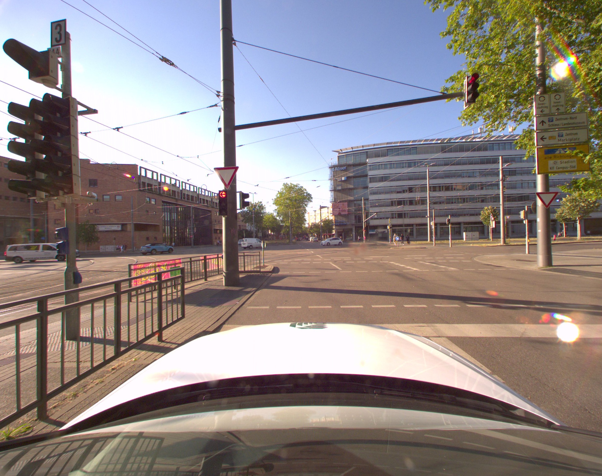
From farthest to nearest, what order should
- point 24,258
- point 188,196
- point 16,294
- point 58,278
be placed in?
point 188,196, point 24,258, point 58,278, point 16,294

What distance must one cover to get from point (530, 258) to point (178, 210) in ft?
237

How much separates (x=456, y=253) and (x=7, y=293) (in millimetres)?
24592

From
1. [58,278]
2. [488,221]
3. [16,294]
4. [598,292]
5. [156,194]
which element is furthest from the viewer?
[156,194]

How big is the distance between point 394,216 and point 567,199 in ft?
109

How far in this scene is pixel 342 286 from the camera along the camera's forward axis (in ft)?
22.9

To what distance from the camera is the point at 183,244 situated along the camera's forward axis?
66.1 metres

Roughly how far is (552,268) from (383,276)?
7.76 metres

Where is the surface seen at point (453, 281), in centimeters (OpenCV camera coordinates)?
(499, 149, 761)

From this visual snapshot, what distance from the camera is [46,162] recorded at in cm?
317

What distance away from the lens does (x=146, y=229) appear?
59081mm

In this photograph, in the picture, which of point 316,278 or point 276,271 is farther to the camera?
point 276,271

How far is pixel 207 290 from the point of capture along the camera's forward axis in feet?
22.7

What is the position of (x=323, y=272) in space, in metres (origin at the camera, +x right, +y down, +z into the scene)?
(0.82, 1.56, 9.93)

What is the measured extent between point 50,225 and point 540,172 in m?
79.3

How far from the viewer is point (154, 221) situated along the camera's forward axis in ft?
192

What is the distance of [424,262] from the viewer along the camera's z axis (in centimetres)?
1308

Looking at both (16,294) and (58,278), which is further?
(58,278)

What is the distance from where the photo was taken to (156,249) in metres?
30.2

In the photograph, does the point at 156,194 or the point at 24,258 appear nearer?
the point at 24,258

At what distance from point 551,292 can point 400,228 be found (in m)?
57.3

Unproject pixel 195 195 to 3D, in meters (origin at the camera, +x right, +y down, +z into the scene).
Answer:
(-36.86, -13.69, 75.93)

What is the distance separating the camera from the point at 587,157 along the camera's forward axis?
32.3 ft
